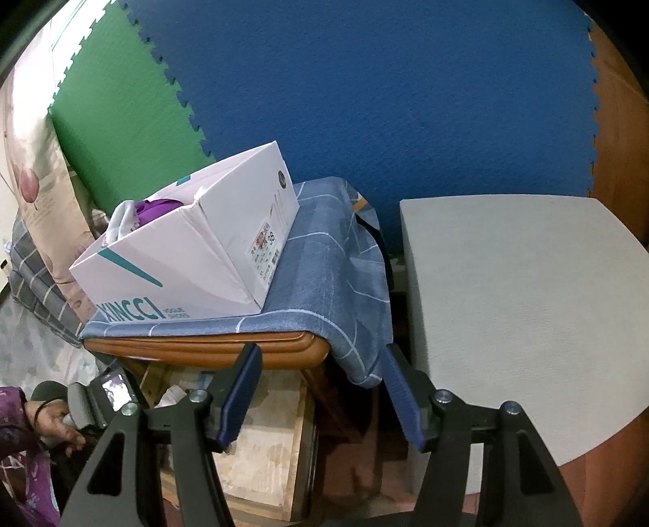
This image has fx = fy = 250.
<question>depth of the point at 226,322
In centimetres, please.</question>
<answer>21.4 cm.</answer>
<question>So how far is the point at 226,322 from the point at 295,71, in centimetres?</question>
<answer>46.0 cm.</answer>
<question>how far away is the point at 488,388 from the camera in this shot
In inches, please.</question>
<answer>5.5 in.</answer>
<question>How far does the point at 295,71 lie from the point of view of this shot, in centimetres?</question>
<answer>35.0 cm.</answer>
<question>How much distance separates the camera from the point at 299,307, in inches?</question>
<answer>8.2 in.</answer>
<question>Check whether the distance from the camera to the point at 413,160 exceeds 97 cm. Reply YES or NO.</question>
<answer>NO.</answer>
